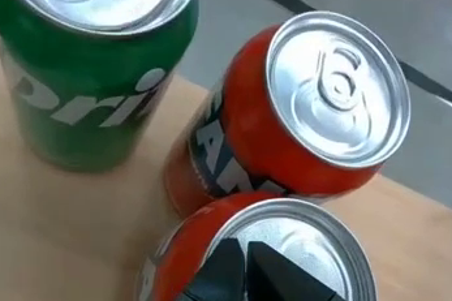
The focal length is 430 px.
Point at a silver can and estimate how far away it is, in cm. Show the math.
Pixel: (338, 87)
Edge pixels: (278, 29), (396, 147)
Size in pixels = sqrt((396 - 278)**2 + (147 - 29)**2) = 167 px
Physical size ~ 5.4 cm
Distance = focal length * physical size / size in pixels = 430 * 5.4 / 167 = 13.9 cm
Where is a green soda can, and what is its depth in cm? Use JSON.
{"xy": [94, 17], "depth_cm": 11.4}
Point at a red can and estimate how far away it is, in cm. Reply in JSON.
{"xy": [297, 129], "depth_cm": 12.8}
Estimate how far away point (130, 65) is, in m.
0.125
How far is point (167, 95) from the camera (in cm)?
25.1
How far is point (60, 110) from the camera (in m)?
0.144
